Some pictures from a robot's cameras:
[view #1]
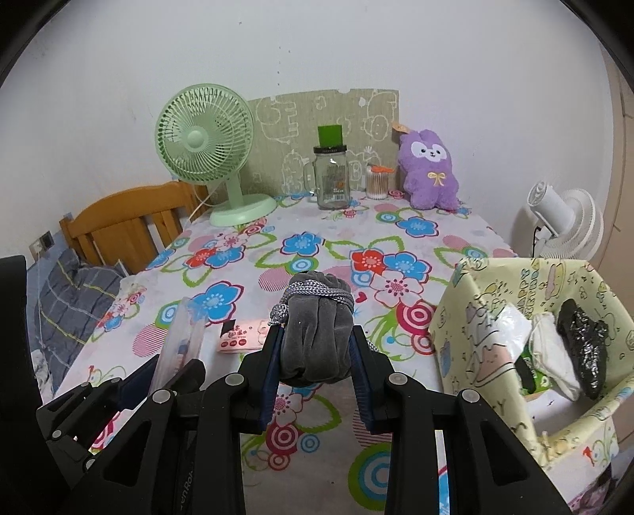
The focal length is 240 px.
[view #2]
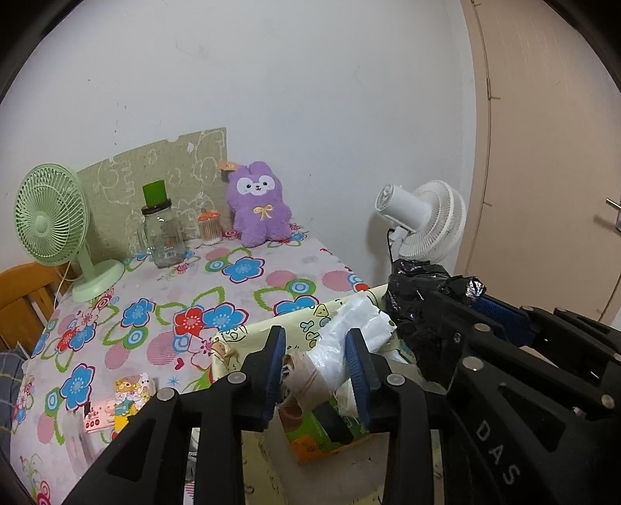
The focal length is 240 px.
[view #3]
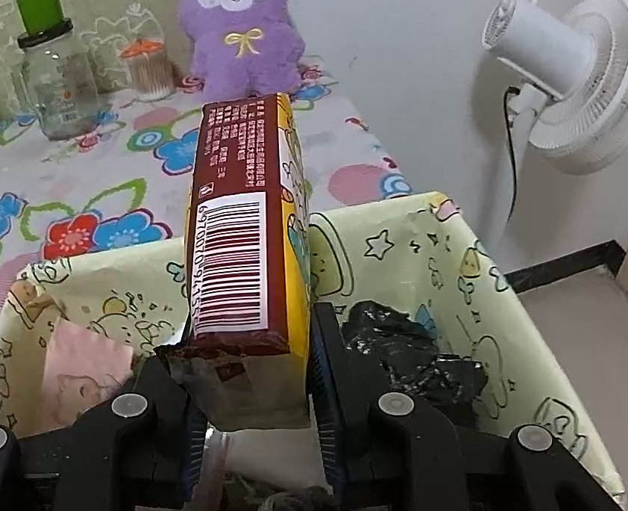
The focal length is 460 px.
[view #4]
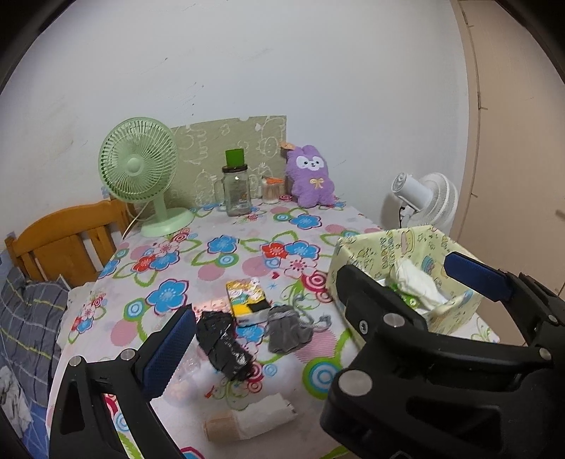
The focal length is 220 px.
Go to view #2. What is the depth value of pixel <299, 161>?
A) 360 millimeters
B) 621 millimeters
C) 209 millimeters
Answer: B
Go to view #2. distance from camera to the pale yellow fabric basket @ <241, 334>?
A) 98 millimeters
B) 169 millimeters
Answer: B
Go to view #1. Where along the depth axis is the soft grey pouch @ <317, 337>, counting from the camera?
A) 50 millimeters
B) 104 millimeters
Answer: B
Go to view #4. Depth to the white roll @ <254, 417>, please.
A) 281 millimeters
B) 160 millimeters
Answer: B
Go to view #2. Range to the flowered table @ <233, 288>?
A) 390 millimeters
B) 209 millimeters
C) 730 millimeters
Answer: A
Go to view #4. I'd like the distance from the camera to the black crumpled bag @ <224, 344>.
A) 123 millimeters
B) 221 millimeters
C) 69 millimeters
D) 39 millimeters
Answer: B
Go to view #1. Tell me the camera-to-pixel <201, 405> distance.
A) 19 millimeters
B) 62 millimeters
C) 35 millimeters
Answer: B
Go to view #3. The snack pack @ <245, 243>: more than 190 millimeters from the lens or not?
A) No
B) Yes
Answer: A
